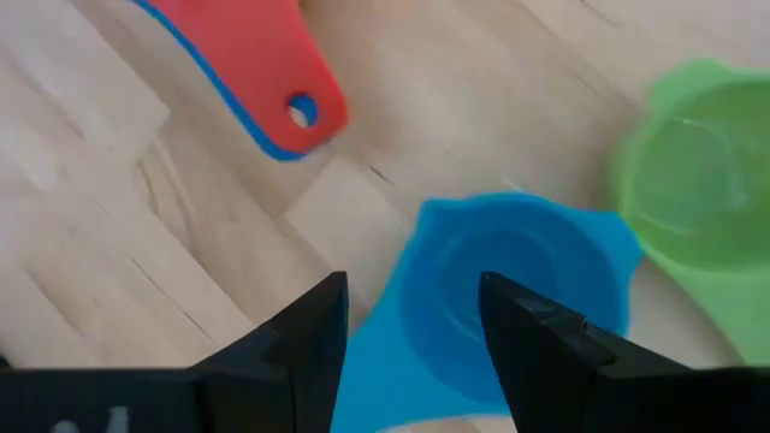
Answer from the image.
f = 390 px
Q: In order to align with the green cup at x=691, y=164, should the arm translate left or right?
A. left B. right
A: B. right
Q: Measure how far the light blue cup at x=418, y=371 is from the gripper's fingertips.
A. 3.3 cm B. 6.9 cm C. 14.4 cm
A: A. 3.3 cm
